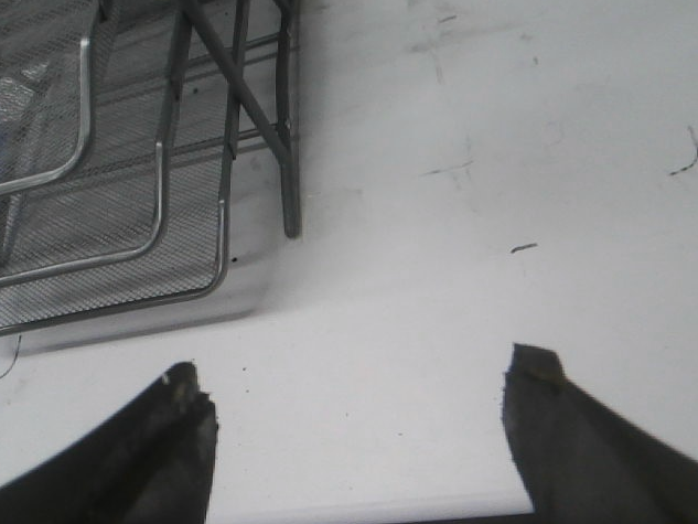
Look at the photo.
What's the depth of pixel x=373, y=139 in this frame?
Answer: The camera is 38.1 centimeters from pixel x=373, y=139.
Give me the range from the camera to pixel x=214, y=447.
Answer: It's roughly 12.7 centimeters from the lens.
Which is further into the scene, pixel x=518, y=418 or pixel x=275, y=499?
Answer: It's pixel x=275, y=499.
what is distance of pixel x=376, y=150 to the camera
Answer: About 37.6 centimeters.
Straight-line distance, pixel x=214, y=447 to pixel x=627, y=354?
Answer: Best guess: 21.9 centimeters.
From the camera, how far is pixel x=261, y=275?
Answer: I'd estimate 36.8 centimeters.
